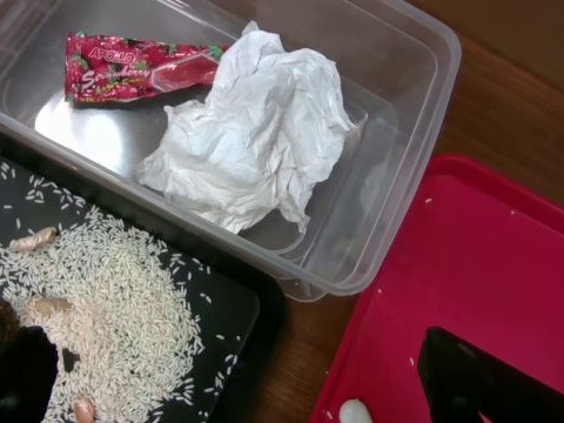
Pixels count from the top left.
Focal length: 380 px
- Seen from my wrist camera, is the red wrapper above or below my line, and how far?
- up: 4.1 centimeters
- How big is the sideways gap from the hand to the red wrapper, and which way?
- left: 9.2 centimeters
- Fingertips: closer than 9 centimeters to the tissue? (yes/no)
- no
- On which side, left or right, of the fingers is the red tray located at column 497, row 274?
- right
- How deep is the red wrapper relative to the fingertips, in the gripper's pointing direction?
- 25.1 centimeters
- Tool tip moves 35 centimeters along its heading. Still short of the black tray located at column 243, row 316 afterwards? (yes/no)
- no
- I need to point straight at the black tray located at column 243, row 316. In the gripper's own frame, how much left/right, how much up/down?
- right: 0.5 centimeters; down: 12.4 centimeters
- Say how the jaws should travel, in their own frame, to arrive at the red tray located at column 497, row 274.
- right: 22.0 centimeters; down: 11.5 centimeters; forward: 19.4 centimeters
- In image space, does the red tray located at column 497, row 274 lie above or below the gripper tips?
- above
